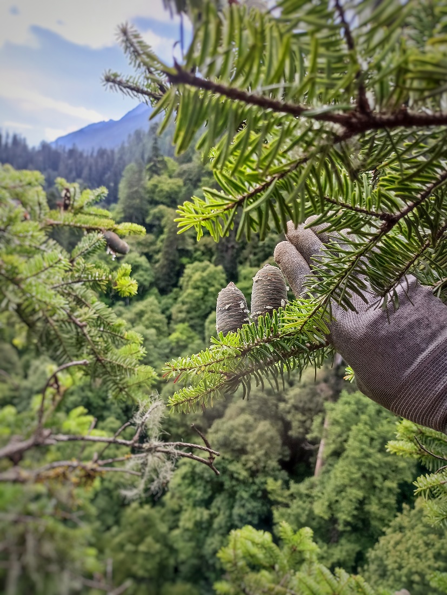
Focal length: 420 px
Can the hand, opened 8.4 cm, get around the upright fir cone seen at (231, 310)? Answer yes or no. Yes
